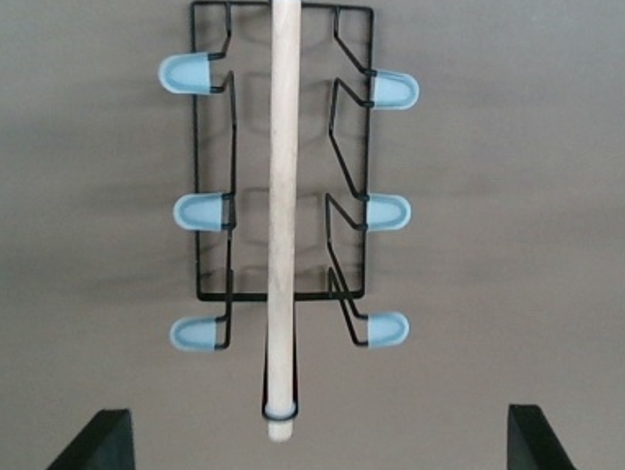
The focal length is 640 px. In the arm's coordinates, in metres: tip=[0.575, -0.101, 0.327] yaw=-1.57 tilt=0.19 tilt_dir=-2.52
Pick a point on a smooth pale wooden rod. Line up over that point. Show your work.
Smooth pale wooden rod: at (278, 198)
Where the gripper would land: (300, 156)
Gap right in the image ~ -0.013 m
Gap up in the image ~ 0.016 m, after correcting for the viewing angle (in raw pixels, the point is below the landing spot)
Image right, in the arm's axes = (cos(yaw), sin(yaw)) = (cos(-1.57), sin(-1.57)) = (0.001, -1.000)
Image up, in the arm's axes = (-sin(yaw), cos(yaw)) = (1.000, 0.001)
Move = gap right * image right + gap up * image up = -0.013 * (0.001, -1.000) + 0.016 * (1.000, 0.001) = (0.016, 0.013) m
New position = tip + move = (0.575, -0.101) + (0.016, 0.013) = (0.591, -0.088) m
Length of the move = sqrt(0.016**2 + 0.013**2) = 0.021 m
Lined up before the move (within 0.02 m)? 0.021 >= 0.02, so no
